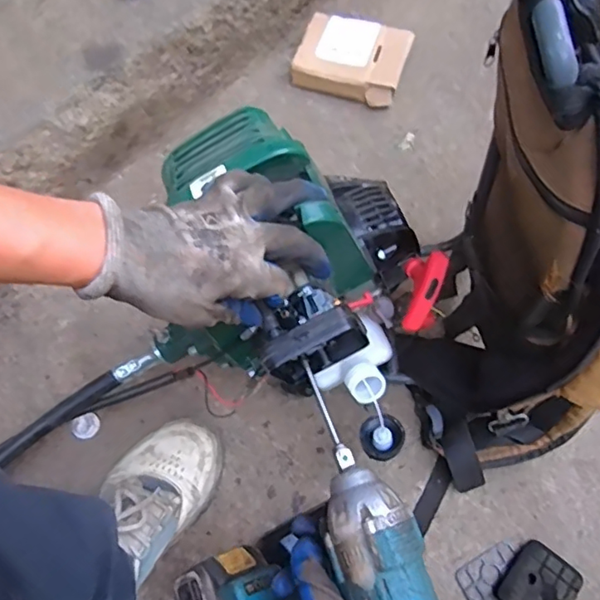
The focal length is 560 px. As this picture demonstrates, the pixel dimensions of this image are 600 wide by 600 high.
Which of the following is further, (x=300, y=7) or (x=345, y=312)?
(x=300, y=7)

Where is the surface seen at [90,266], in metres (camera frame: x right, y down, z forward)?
(-0.126, -0.019, 0.344)

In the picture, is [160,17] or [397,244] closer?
[397,244]

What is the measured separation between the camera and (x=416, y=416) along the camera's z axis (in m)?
0.670

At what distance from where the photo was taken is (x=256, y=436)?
66.6cm

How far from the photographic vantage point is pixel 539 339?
47.6 cm

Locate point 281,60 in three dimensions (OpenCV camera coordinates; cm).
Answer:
(-2.7, -36.5, 89.5)

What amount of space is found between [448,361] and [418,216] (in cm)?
23.9

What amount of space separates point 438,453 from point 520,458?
0.309 ft

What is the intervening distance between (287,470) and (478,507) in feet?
0.758

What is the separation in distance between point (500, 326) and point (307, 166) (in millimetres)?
267

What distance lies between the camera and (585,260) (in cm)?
36.3

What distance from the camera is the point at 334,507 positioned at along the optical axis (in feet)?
1.284

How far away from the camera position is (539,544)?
60.5cm

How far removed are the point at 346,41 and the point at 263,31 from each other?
12.1 centimetres

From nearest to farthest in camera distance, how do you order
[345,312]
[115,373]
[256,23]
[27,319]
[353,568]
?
[353,568] → [345,312] → [115,373] → [27,319] → [256,23]

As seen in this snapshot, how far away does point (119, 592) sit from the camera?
17.85 inches

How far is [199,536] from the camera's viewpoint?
619 mm

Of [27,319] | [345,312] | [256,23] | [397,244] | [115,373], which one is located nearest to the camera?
[345,312]

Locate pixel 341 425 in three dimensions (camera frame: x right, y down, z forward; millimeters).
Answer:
(52, 157, 678)

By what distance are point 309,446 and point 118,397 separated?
0.750 ft

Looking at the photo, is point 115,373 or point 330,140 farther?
point 330,140

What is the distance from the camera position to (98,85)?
28.87 inches
